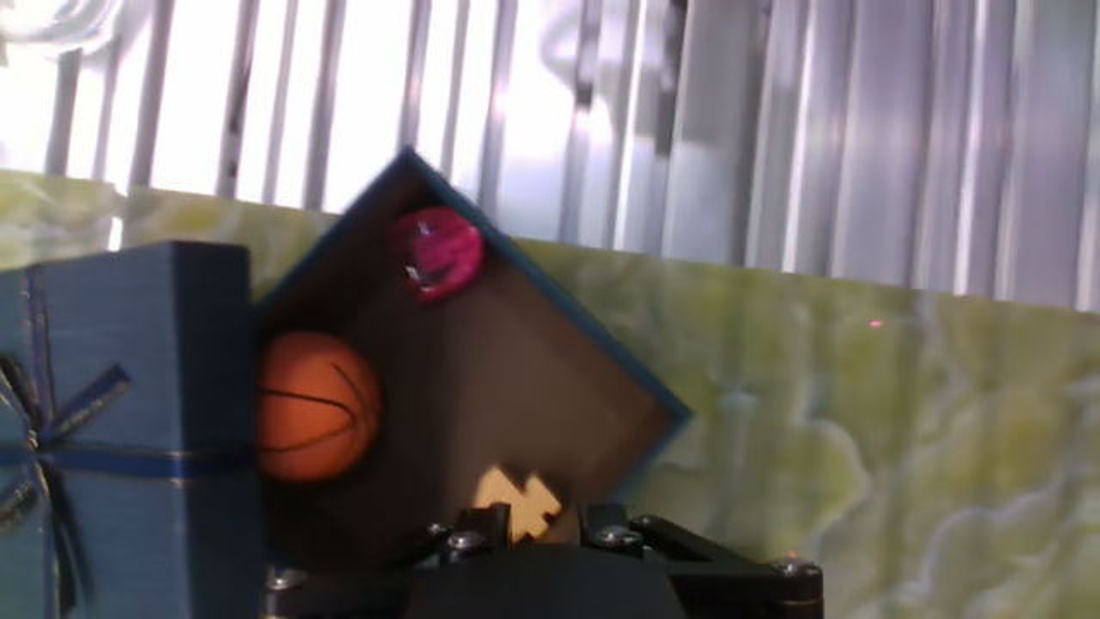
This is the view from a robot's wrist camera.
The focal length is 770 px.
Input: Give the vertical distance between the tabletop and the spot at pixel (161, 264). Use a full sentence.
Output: The spot at pixel (161, 264) is 9.9 centimetres above the tabletop.
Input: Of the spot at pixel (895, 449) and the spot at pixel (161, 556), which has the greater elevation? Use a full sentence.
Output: Of the spot at pixel (895, 449) and the spot at pixel (161, 556), the spot at pixel (161, 556) is higher.
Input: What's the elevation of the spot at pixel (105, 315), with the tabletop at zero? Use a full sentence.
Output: The spot at pixel (105, 315) is 8.4 centimetres above the tabletop.
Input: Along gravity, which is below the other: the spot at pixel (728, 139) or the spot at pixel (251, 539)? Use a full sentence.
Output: The one that's lower is the spot at pixel (728, 139).
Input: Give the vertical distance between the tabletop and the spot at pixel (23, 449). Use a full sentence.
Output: The spot at pixel (23, 449) is 6.3 centimetres above the tabletop.
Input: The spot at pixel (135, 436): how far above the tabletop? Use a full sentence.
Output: The spot at pixel (135, 436) is 8.9 centimetres above the tabletop.
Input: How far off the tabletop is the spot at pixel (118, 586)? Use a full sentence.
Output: The spot at pixel (118, 586) is 8.2 centimetres above the tabletop.
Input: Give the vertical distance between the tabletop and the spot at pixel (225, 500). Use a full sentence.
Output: Relative to the tabletop, the height of the spot at pixel (225, 500) is 8.7 centimetres.
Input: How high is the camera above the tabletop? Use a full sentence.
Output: The lens's height over the tabletop is 35.6 centimetres.
